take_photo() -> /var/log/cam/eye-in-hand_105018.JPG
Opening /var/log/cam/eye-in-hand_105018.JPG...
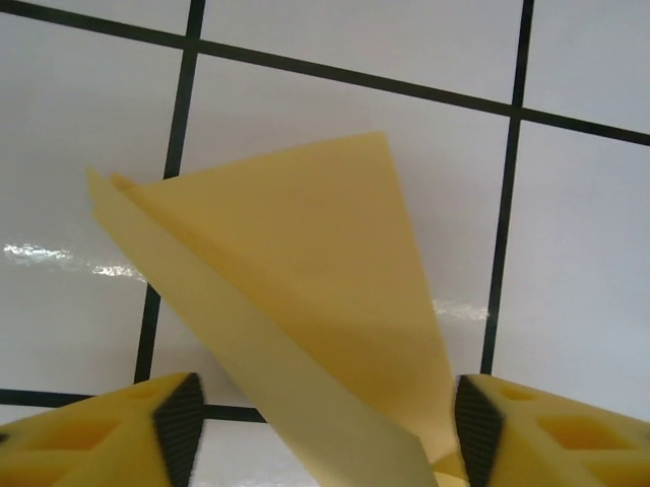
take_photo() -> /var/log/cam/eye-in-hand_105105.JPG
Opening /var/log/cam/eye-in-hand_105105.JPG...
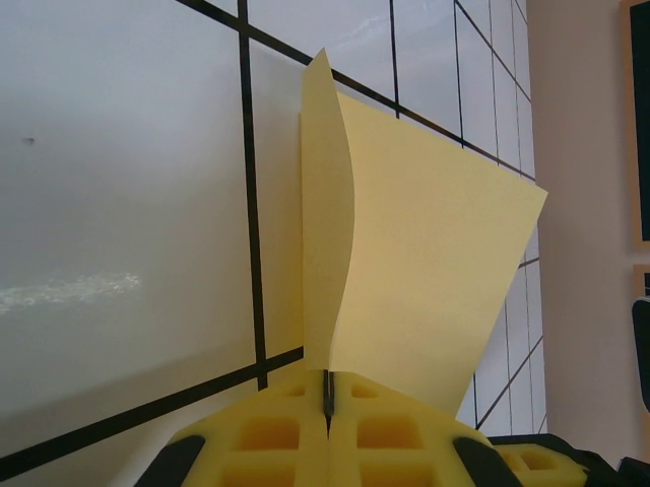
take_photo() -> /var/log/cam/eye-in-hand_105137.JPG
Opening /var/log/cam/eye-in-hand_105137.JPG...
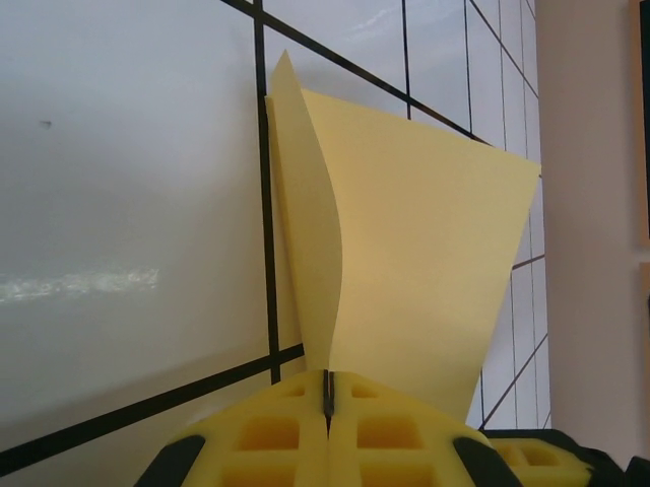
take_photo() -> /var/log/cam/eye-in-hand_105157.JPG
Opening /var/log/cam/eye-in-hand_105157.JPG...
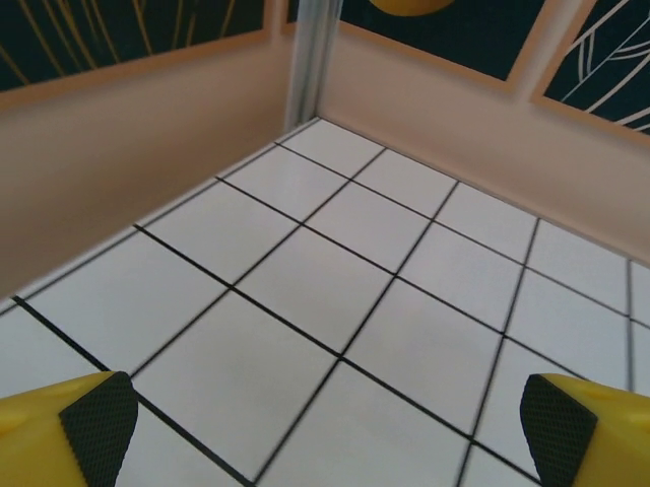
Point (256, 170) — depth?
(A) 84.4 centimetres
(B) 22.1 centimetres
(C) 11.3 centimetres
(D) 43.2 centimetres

D

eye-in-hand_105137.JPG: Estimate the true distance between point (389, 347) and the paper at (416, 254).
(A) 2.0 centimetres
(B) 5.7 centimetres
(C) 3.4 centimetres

C

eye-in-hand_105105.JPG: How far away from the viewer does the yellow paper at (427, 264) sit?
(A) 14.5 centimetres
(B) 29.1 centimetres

A

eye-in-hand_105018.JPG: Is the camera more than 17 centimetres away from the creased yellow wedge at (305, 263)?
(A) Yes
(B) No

B

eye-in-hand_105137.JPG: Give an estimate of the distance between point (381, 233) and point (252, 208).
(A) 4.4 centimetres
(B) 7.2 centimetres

A

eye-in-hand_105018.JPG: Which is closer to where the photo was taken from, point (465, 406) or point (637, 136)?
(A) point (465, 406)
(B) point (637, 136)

A

